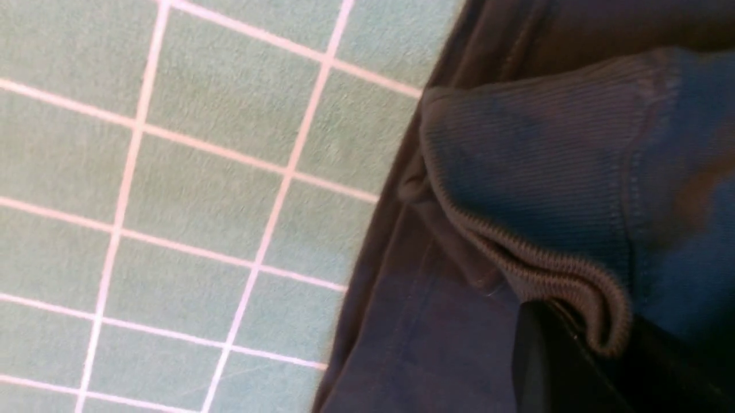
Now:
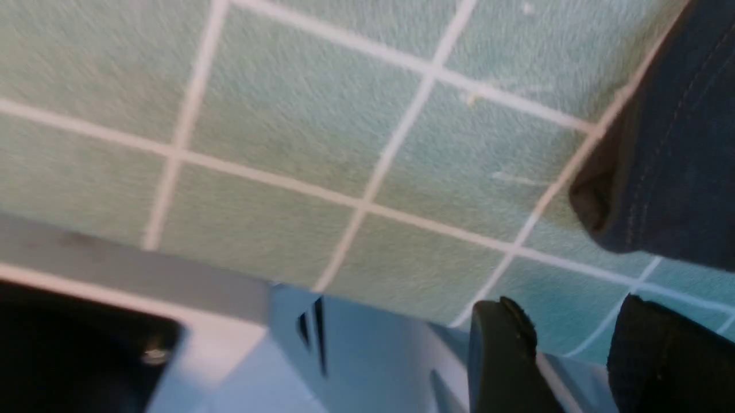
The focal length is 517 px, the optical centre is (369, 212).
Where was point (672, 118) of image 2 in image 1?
out of view
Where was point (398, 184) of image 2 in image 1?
out of view
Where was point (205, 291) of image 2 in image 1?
out of view
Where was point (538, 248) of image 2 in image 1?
out of view
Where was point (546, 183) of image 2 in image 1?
out of view
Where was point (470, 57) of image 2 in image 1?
out of view
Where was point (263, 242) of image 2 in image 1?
out of view
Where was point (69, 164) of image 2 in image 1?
out of view
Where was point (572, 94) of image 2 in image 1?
out of view
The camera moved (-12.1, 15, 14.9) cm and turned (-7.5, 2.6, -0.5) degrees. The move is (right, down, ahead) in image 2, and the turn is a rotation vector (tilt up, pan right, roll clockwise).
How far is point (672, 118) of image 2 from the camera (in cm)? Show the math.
Match in image 1: out of view, so can't triangulate
Estimated depth: about 13.0 cm
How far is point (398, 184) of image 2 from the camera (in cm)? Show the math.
Match in image 1: out of view, so can't triangulate
Estimated depth: about 13.5 cm
